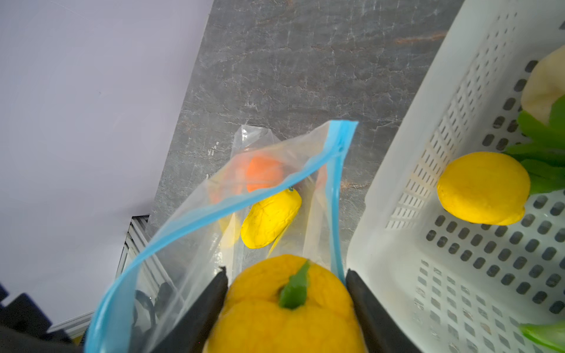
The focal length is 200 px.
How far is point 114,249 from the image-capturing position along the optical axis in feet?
1.814

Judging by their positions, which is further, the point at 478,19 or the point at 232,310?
the point at 478,19

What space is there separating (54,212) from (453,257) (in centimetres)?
70.0

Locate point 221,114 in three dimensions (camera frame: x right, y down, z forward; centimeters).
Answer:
(-12.5, -10.1, 38.7)

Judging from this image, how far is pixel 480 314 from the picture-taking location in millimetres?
148

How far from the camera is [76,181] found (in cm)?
43.5

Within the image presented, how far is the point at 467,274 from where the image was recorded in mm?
178

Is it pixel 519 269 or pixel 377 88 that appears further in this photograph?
pixel 377 88

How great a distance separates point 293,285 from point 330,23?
315 mm

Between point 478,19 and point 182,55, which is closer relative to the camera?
point 478,19

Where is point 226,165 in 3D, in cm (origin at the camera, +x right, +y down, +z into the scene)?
(-10.7, -0.8, 36.0)

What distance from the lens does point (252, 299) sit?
7.2 cm

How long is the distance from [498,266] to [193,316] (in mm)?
240

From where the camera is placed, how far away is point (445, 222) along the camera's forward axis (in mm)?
192

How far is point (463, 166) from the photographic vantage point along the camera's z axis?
15.1 cm

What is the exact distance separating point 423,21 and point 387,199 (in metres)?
0.207

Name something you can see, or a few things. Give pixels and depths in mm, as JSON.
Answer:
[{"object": "basket", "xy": [413, 214], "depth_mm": 180}, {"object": "lemon", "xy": [483, 187], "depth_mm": 141}, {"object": "yellow fruit", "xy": [271, 218], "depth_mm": 230}]

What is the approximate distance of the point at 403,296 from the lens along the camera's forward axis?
0.450 feet
